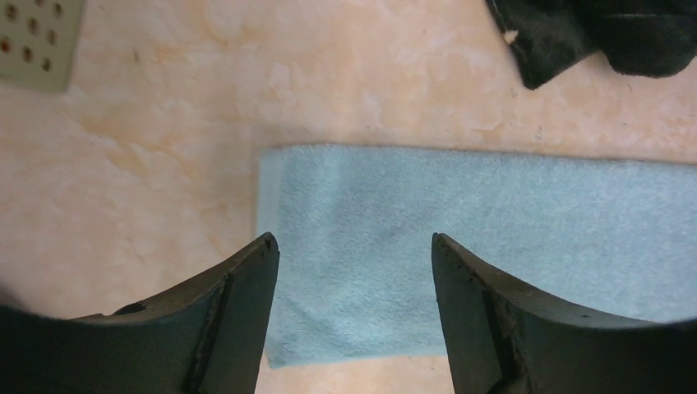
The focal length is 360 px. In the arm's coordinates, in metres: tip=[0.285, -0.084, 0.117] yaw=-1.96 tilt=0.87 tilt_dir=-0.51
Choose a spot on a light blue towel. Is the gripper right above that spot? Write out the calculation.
Light blue towel: at (582, 225)
Spot straight below the gripper: (332, 223)
Gap right in the image ≈ 0.200 m
Gap up in the image ≈ -0.003 m
Image right, in the arm's axes = (cos(yaw), sin(yaw)) = (cos(-1.96), sin(-1.96)) = (-0.379, -0.925)
Image up, in the arm's axes = (-sin(yaw), cos(yaw)) = (0.925, -0.379)
Move = gap right × image right + gap up × image up = 0.200 × (-0.379, -0.925) + (-0.003) × (0.925, -0.379) = (-0.079, -0.184) m
Goal = tip + move = (0.285, -0.084) + (-0.079, -0.184) = (0.206, -0.268) m
Distance to move = √((-0.079)² + (-0.184)²) = 0.200 m
Lined up (within 0.02 m)? 0.200 ≥ 0.02, so no
